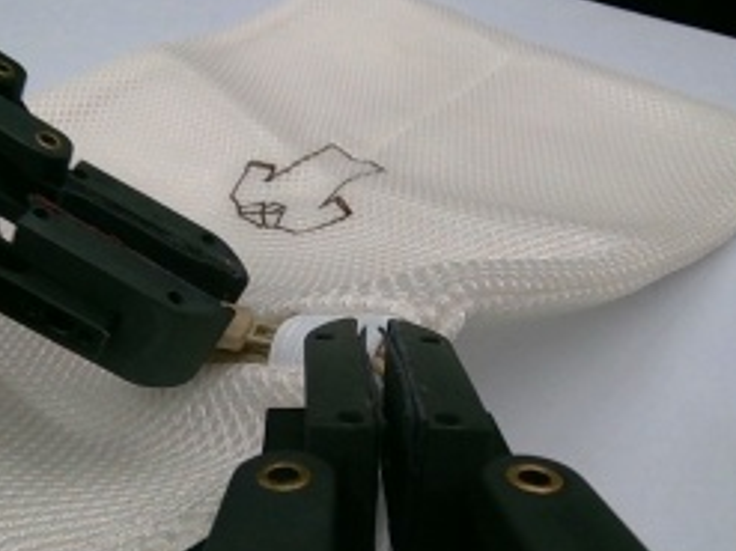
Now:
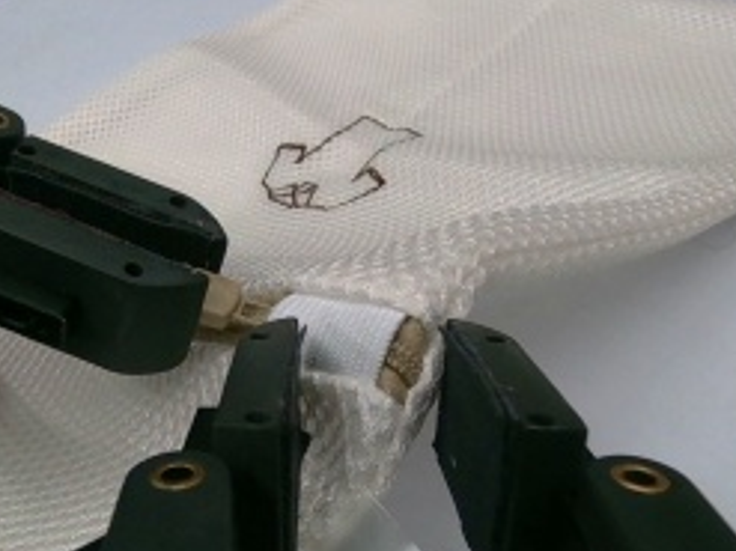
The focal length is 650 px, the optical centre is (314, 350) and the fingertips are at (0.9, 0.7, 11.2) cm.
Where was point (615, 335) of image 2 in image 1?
[547, 375]
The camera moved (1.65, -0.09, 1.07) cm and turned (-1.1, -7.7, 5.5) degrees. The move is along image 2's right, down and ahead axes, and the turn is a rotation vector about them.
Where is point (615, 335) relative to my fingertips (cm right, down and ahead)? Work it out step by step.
In image 1: (547, 375)
Lens distortion: small
With the camera's turn undone = (547, 375) rotated by (1.1, 7.7, -5.5) degrees = (652, 335)
Disparity in x = 652 - 615 = 37 px
Pixels from centre = 652 - 314 = 338 px
Depth = (focal length × move right - pixels from centre × move ahead) / disparity = (650 × 1.65 - 338 × 1.07) / 37 = (1072.5 - 361.66) / 37 = 710.84 / 37 = 19.2 cm
Right of the camera = (x - centre x) × depth / focal length = (615 - 314) × 19.2 / 650 = 8.9 cm
Down from the camera = (y - centre y) × depth / focal length = (335 - 350) × 19.2 / 650 = -0.4 cm
From the fingertips = (right, down, depth) - fingertips = (8.9, -0.4, 19.2) - (0.9, 0.7, 11.2) = (8.0, -1.1, 8.0) cm
Would the fingertips close on that exact spot? no
